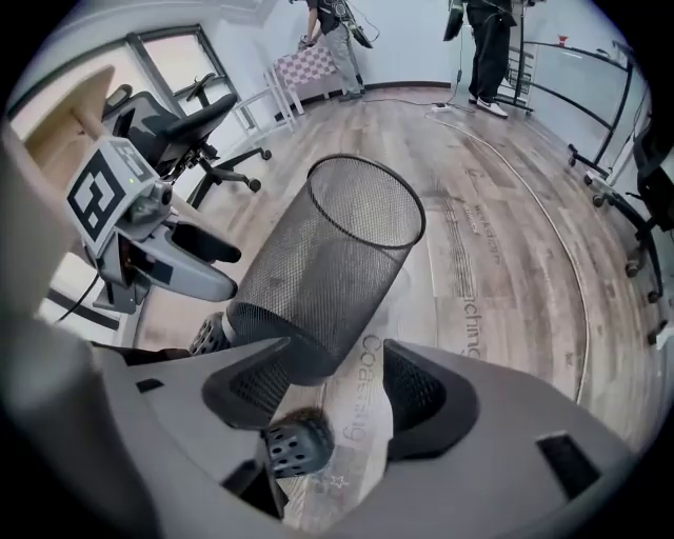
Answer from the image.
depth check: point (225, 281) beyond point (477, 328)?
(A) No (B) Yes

(A) No

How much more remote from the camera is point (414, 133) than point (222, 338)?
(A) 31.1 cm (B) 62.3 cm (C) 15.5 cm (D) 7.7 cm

(A) 31.1 cm

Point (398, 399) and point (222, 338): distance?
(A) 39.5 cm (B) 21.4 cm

(A) 39.5 cm

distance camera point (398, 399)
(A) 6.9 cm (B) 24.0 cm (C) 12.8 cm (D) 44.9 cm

(A) 6.9 cm

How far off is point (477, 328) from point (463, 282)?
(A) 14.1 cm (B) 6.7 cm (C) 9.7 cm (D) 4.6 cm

(C) 9.7 cm

